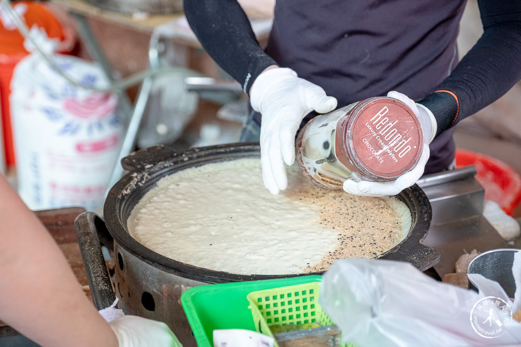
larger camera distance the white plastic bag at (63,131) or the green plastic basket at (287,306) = white plastic bag
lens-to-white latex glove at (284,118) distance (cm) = 109.5
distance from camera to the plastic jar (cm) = 94.2
